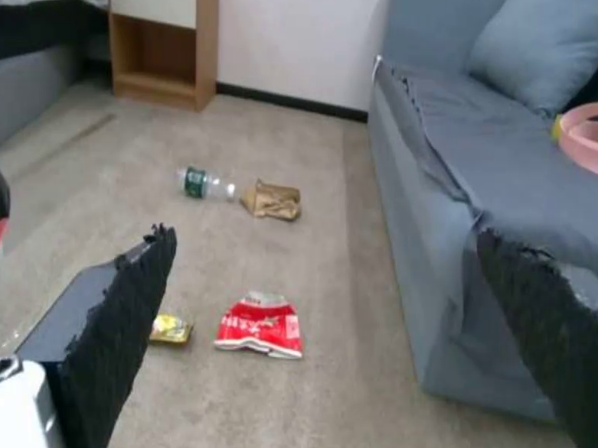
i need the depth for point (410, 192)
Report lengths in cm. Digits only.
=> 78.6
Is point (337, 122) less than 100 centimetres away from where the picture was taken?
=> nope
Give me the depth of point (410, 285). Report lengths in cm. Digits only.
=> 81.9
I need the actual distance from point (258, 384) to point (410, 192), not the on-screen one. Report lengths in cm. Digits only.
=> 42.4
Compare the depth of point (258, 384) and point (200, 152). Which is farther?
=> point (200, 152)
